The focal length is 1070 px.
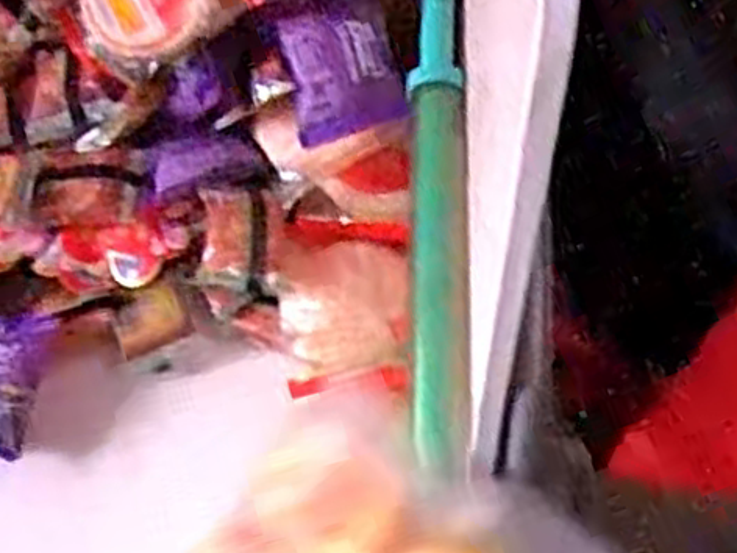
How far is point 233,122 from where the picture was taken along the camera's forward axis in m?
0.601

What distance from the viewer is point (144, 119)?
1.991 ft

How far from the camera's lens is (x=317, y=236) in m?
0.584

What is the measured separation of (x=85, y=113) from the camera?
0.610m

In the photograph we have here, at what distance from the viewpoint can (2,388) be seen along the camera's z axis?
550 mm

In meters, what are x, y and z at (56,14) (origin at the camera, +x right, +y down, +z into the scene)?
(-0.183, -0.154, 0.619)

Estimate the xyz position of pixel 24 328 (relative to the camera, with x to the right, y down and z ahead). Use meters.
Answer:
(-0.185, 0.028, 0.568)

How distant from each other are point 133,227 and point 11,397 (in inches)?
4.45

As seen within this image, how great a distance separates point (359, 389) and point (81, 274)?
17.1 cm

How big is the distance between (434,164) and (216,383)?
0.164m

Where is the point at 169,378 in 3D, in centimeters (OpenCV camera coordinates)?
(-10.6, 5.4, 56.6)

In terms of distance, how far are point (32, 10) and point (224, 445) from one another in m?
0.287

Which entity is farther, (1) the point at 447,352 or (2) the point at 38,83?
(2) the point at 38,83

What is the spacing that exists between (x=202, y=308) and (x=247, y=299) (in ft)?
0.083

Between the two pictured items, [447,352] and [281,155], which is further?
[281,155]

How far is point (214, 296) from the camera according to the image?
22.50 inches

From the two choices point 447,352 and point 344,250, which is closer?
point 447,352

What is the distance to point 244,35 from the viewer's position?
1.956 feet

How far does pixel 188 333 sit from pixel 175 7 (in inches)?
7.29

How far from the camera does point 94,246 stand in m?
0.588

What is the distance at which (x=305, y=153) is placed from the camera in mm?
595
